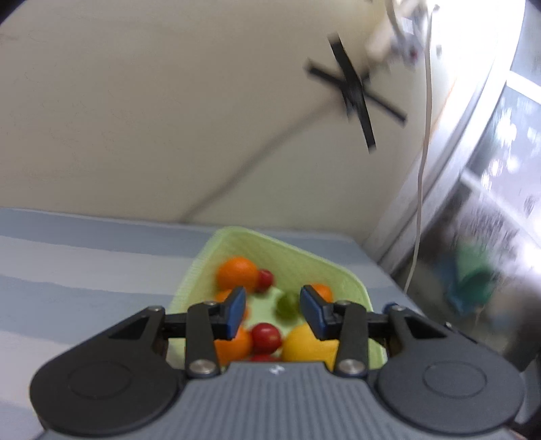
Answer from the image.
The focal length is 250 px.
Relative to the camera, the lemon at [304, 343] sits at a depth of 17.8 centimeters.
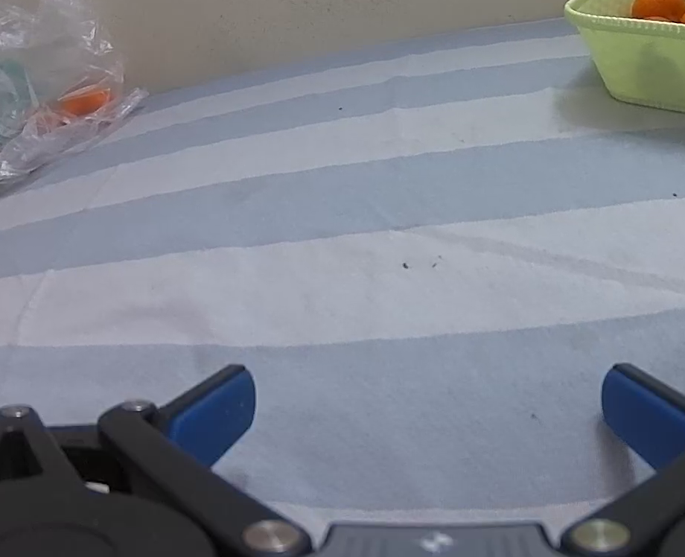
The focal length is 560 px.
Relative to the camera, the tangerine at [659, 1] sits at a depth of 28.8 centimeters.
